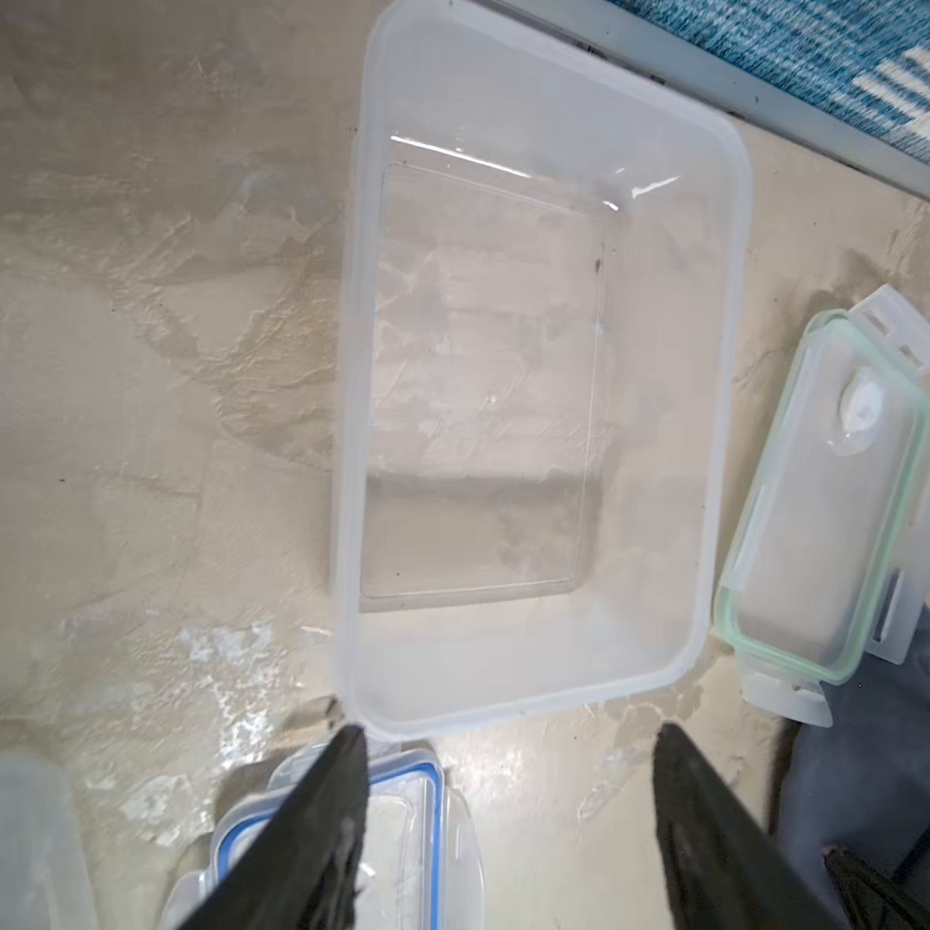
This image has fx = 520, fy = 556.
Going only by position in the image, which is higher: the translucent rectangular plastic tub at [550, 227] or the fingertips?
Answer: In the image, the translucent rectangular plastic tub at [550, 227] appears higher than the fingertips.
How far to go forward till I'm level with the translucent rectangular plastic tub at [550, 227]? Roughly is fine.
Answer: The translucent rectangular plastic tub at [550, 227]: 18 centimetres.
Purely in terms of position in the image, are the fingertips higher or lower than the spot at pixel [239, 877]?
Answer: In the image, the fingertips appear higher than the spot at pixel [239, 877].
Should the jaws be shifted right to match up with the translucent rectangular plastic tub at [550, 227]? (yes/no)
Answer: yes
